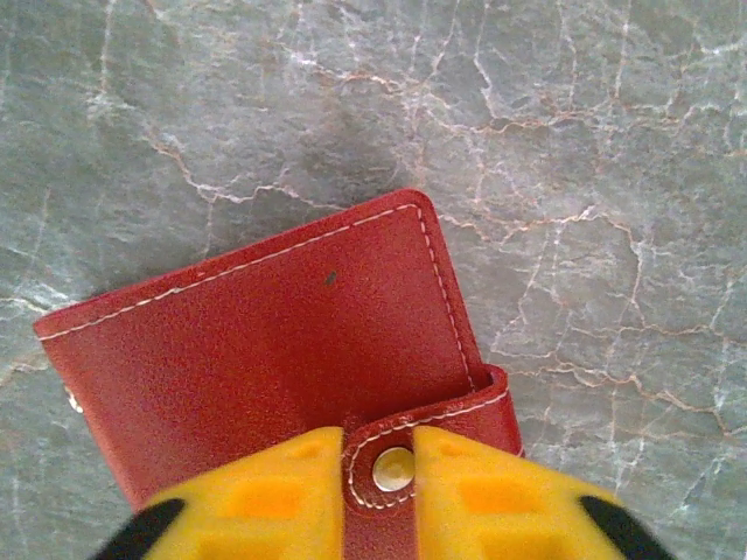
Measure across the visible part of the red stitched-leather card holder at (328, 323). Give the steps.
Actual size ≈ 7.5 cm
Opposite edges: (115, 476), (476, 349)
Size in pixels = √((476 - 115)² + (476 - 349)²) = 383 px
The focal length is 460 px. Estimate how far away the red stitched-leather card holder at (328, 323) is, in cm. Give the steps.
Depth = focal length × actual size / size in pixels = 460 × 7.5 / 383 = 9.0 cm
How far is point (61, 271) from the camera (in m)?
0.094
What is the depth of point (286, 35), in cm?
8.8
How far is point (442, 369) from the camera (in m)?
0.091
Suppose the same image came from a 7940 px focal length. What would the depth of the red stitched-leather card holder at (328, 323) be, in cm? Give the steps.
Depth = focal length × actual size / size in pixels = 7940 × 7.5 / 383 = 155.5 cm
